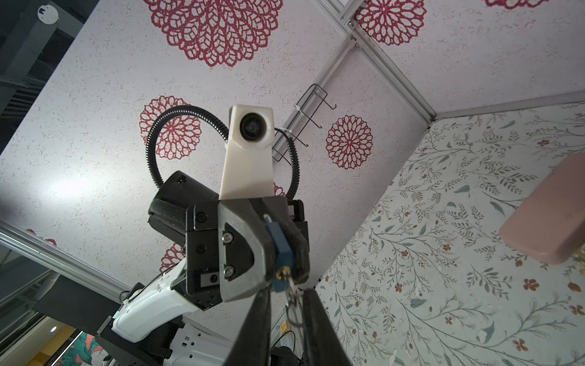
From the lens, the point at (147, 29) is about 55.8 centimeters away.
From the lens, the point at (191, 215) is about 16.8 centimeters away.
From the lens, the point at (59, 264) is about 59.4 centimeters away.
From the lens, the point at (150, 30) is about 56.1 centimeters away.
